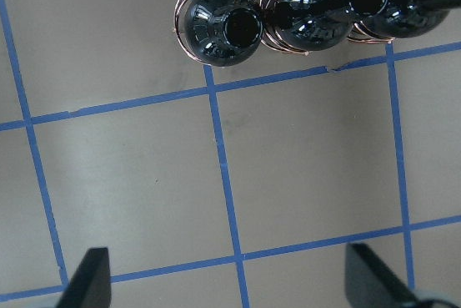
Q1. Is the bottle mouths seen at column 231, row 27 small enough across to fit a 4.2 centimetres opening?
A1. Yep

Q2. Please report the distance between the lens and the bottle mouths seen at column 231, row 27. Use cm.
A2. 24.8 centimetres

